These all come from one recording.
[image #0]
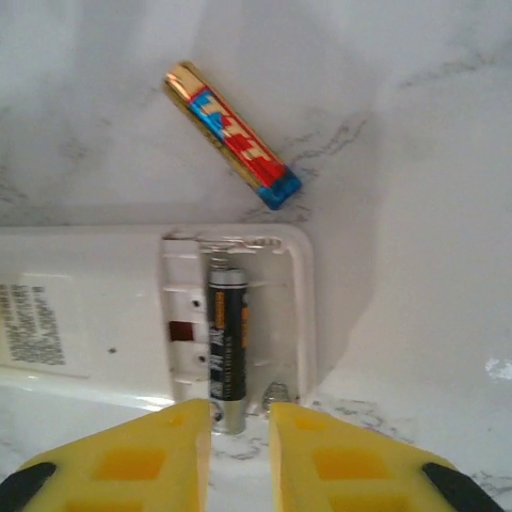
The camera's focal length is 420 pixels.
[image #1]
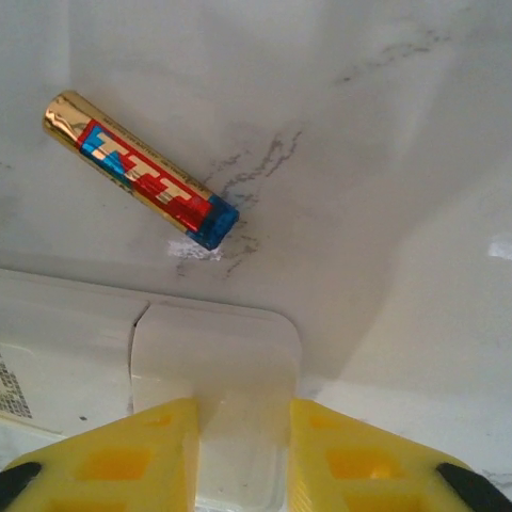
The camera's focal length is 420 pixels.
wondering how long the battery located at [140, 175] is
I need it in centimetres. 4.2 centimetres
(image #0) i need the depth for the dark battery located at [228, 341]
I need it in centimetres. 10.6 centimetres
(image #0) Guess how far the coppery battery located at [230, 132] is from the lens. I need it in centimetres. 9.9 centimetres
